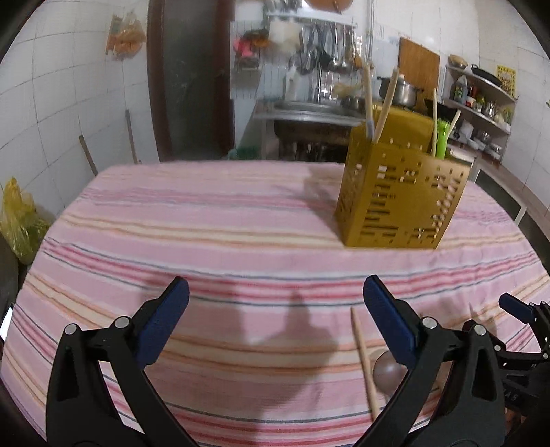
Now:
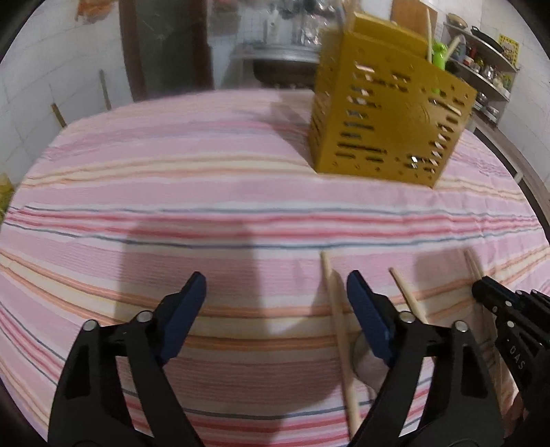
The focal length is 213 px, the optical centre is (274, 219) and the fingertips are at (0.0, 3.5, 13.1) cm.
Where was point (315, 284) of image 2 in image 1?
[346, 328]
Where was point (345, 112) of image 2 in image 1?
[368, 203]
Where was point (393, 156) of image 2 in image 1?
[403, 230]
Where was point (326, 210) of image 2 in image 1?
[353, 277]
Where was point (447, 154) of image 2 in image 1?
[445, 222]
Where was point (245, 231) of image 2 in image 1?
[296, 294]
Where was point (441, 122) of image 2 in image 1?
[441, 199]
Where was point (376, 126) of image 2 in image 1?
[391, 210]
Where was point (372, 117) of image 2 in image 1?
[389, 204]
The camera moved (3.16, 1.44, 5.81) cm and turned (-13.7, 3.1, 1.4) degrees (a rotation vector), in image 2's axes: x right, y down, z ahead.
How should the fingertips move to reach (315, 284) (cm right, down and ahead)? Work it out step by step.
Match in image 1: (346, 328)
Lens distortion: too large to triangulate
Depth by eye ~ 12.4 cm
Right of the camera ~ 2.5 cm
Down from the camera ~ 3.9 cm
Offset = (right, down, depth) - fingertips = (2.5, 3.9, 12.4) - (0.0, 3.5, 13.1) = (2.5, 0.4, -0.7) cm
Between the fingers? maybe
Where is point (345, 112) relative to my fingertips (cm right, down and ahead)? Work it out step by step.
Match in image 1: (368, 203)
Lens distortion: too large to triangulate
Depth by eye ~ 14.4 cm
Right of the camera ~ 5.5 cm
Down from the camera ~ -8.3 cm
Offset = (right, down, depth) - fingertips = (5.5, -8.3, 14.4) - (0.0, 3.5, 13.1) = (5.5, -11.8, 1.3) cm
Between the fingers? no
